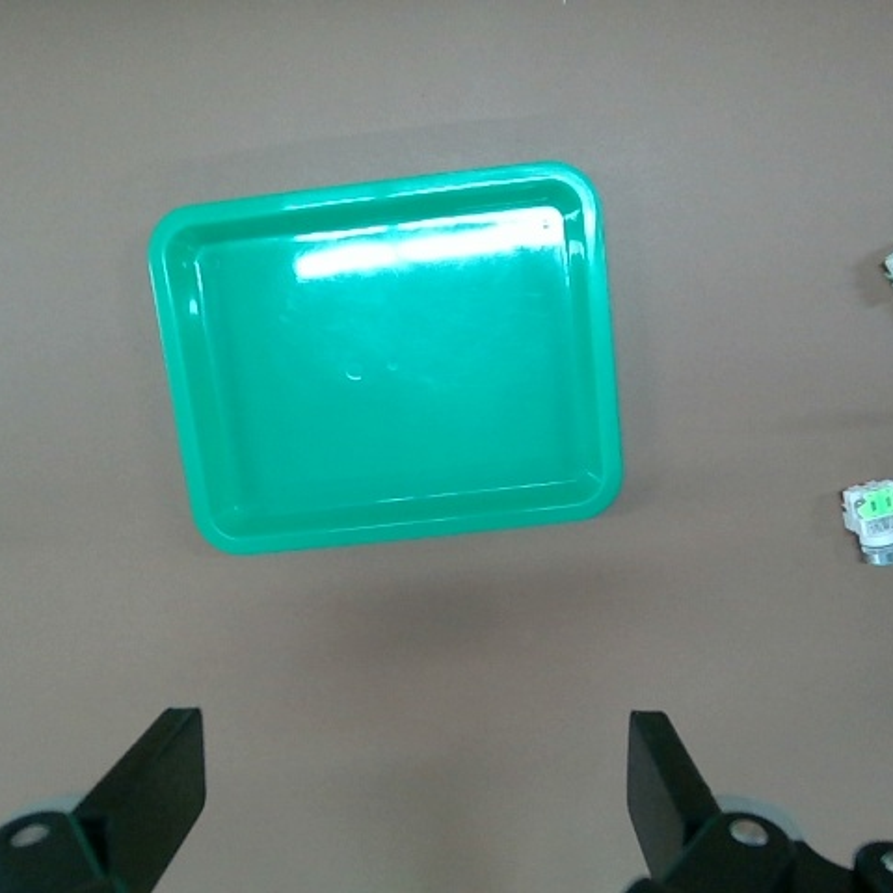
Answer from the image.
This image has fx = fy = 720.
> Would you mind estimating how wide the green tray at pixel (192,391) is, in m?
0.331 m
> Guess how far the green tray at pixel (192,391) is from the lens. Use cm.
54.0 cm
